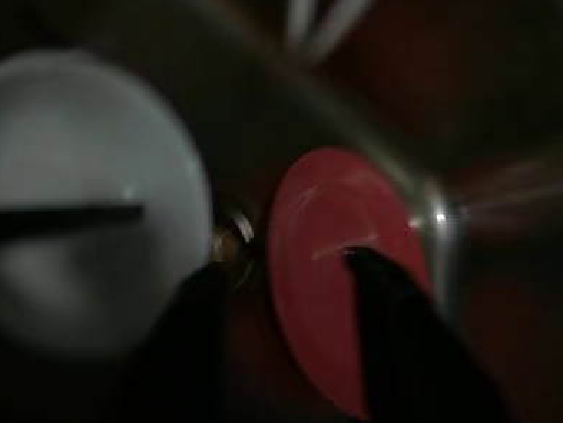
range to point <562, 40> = 16.7in.
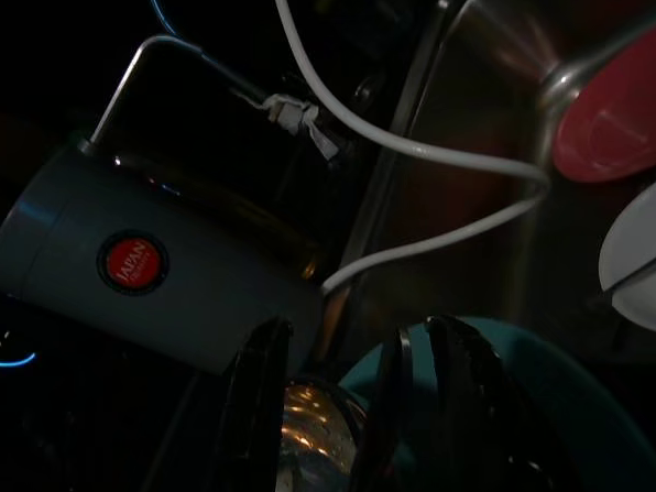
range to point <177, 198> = 16.3in.
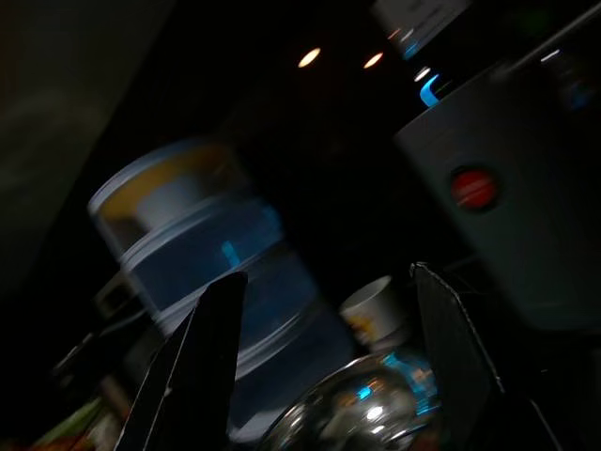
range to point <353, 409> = 13.2in.
